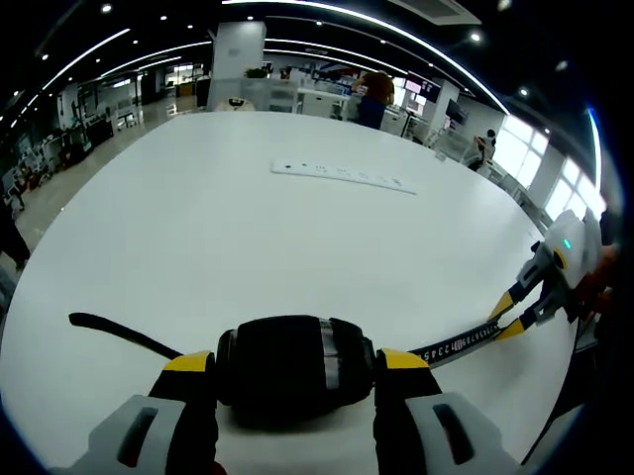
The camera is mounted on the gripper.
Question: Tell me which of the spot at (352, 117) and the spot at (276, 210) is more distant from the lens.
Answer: the spot at (352, 117)

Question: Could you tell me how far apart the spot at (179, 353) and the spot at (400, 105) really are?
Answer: 4.626 m

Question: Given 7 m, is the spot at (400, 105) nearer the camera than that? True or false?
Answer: true

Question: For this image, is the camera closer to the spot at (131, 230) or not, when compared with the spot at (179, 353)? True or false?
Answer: false

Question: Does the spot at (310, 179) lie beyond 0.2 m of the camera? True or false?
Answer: true

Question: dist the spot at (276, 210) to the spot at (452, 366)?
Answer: 0.275 m

